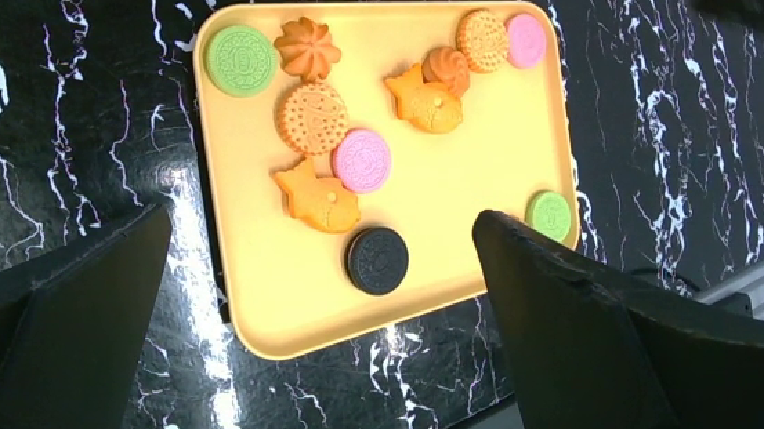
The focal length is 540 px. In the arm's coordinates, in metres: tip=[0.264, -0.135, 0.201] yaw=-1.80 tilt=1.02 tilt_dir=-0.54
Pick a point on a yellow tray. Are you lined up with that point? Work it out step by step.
Yellow tray: at (294, 304)
Going straight down, the gripper lands at: (177, 204)
Error right in the image ≈ 0.076 m
Error up in the image ≈ -0.063 m
Image right, in the arm's axes = (cos(yaw), sin(yaw)) = (cos(-1.80), sin(-1.80)) = (-0.227, -0.974)
Image up, in the arm's axes = (-sin(yaw), cos(yaw)) = (0.974, -0.227)
Move = error right · image right + error up · image up = 0.076 · (-0.227, -0.974) + (-0.063) · (0.974, -0.227) = (-0.079, -0.060) m
Goal = tip + move = (0.264, -0.135) + (-0.079, -0.060) = (0.185, -0.195) m
Distance to move = √((-0.079)² + (-0.060)²) = 0.099 m
Lined up (within 0.02 m)? 0.099 ≥ 0.02, so no
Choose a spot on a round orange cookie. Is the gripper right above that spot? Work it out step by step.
Round orange cookie: at (314, 117)
Going straight down, the gripper lands at: (177, 204)
Error right in the image ≈ 0.082 m
Error up in the image ≈ 0.057 m
Image right, in the arm's axes = (cos(yaw), sin(yaw)) = (cos(-1.80), sin(-1.80)) = (-0.227, -0.974)
Image up, in the arm's axes = (-sin(yaw), cos(yaw)) = (0.974, -0.227)
Move = error right · image right + error up · image up = 0.082 · (-0.227, -0.974) + 0.057 · (0.974, -0.227) = (0.037, -0.093) m
Goal = tip + move = (0.264, -0.135) + (0.037, -0.093) = (0.301, -0.228) m
Distance to move = √(0.037² + (-0.093)²) = 0.100 m
Lined up (within 0.02 m)? 0.100 ≥ 0.02, so no
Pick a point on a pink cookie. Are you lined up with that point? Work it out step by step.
Pink cookie: at (362, 159)
Going straight down, the gripper lands at: (177, 204)
Error right in the image ≈ 0.121 m
Error up in the image ≈ 0.032 m
Image right, in the arm's axes = (cos(yaw), sin(yaw)) = (cos(-1.80), sin(-1.80)) = (-0.227, -0.974)
Image up, in the arm's axes = (-sin(yaw), cos(yaw)) = (0.974, -0.227)
Move = error right · image right + error up · image up = 0.121 · (-0.227, -0.974) + 0.032 · (0.974, -0.227) = (0.004, -0.125) m
Goal = tip + move = (0.264, -0.135) + (0.004, -0.125) = (0.268, -0.260) m
Distance to move = √(0.004² + (-0.125)²) = 0.125 m
Lined up (within 0.02 m)? 0.125 ≥ 0.02, so no
